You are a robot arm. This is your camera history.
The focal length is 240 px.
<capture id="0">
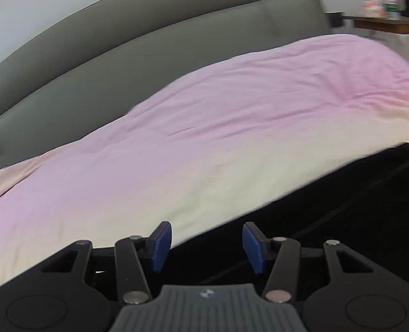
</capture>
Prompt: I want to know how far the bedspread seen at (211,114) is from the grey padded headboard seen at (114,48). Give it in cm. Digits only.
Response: 52.3

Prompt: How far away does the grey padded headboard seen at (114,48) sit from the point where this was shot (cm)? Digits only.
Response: 74.4

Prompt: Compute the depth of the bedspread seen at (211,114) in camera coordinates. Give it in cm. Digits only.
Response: 48.5

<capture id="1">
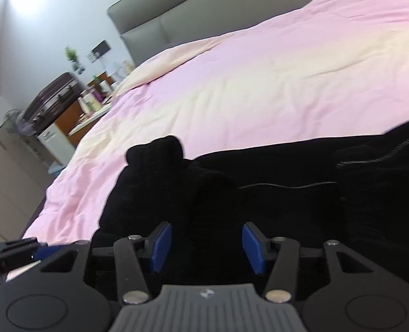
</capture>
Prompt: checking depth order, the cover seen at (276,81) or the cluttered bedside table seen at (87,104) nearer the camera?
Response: cover

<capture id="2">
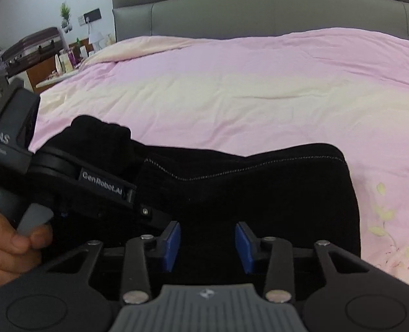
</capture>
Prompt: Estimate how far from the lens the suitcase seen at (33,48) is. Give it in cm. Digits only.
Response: 131.5

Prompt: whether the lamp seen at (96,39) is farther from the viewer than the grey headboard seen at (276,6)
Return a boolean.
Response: True

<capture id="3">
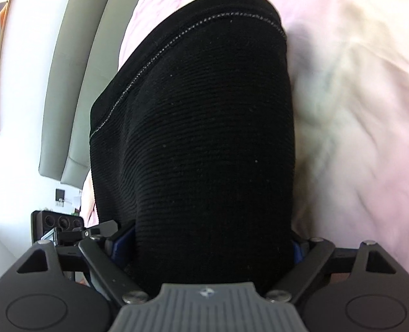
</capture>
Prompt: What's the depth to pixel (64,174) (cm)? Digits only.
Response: 153.8

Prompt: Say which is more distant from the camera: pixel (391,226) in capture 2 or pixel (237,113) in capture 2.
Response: pixel (237,113) in capture 2

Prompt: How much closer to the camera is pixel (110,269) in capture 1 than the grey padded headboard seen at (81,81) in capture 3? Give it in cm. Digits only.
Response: 105.5

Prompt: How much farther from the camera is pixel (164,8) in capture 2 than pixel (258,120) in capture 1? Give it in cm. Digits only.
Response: 63.7

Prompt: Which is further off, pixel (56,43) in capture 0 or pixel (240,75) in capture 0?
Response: pixel (56,43) in capture 0

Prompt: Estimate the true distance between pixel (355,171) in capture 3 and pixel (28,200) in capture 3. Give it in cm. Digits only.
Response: 247.7

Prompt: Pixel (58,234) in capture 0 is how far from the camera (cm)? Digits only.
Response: 34.1

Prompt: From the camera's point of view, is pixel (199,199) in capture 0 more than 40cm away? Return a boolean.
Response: False

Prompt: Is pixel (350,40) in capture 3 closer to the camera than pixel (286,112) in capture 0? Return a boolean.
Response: True

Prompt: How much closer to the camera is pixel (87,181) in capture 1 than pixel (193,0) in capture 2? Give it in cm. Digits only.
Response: 44.6

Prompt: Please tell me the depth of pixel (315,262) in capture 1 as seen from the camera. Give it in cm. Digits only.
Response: 8.0

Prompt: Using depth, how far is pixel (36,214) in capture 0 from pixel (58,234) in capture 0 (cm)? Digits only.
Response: 11.6

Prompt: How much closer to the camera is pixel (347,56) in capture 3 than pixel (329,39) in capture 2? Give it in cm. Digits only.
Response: 49.8

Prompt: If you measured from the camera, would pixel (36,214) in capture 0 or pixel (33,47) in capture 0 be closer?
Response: pixel (36,214) in capture 0

